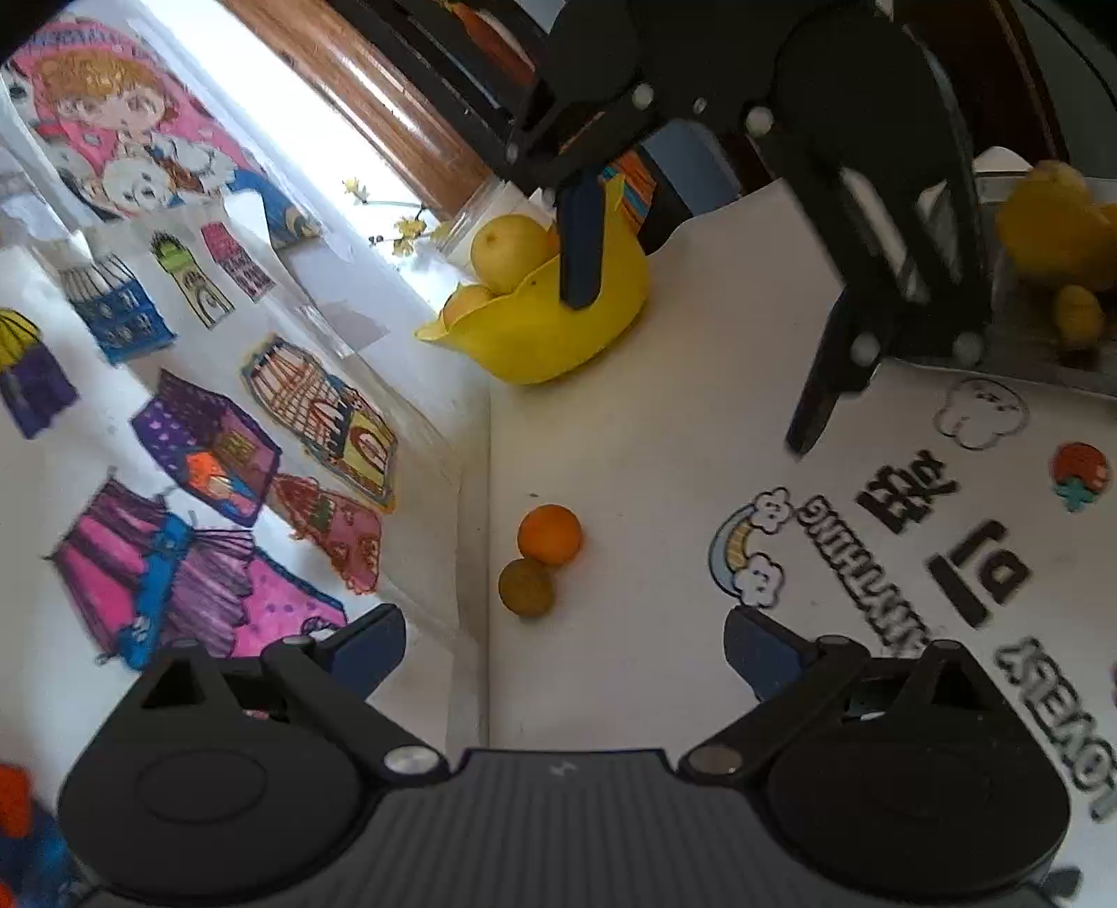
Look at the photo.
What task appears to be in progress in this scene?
Sorting or picking up fruit
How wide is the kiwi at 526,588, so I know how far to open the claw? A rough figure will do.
1 inch
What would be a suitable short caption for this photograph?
Robotic grippers above a decorated white tabletop
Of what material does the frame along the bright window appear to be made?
Brown wood
